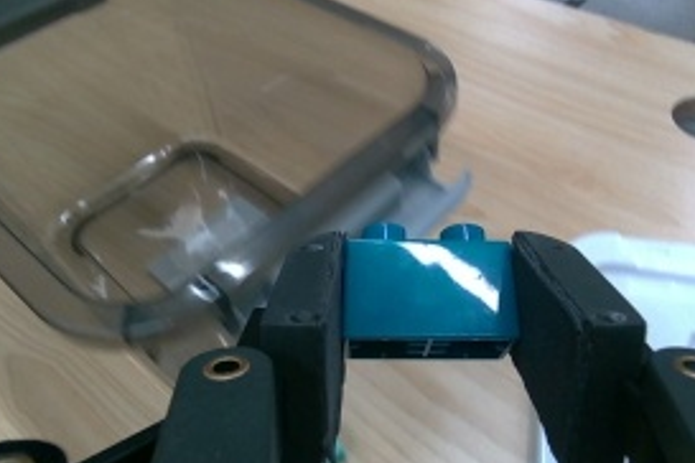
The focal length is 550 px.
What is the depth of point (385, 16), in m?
0.475
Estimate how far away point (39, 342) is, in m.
0.288
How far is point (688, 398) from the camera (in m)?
0.064
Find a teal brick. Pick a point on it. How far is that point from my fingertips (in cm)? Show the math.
Where the fingertips would meet: pixel (426, 286), depth ≈ 11.2 cm
Teal brick: pixel (428, 296), depth ≈ 10.2 cm
Ahead = object depth - fingertip depth = 10.2 - 11.2 = -1.0 cm
Right of the fingertips ≈ 0.0 cm
Down from the fingertips ≈ 0.1 cm
Straight-line distance = √(ahead² + right² + down²) = √((-1.0)² + 0.0² + 0.1²) = 1.0 cm
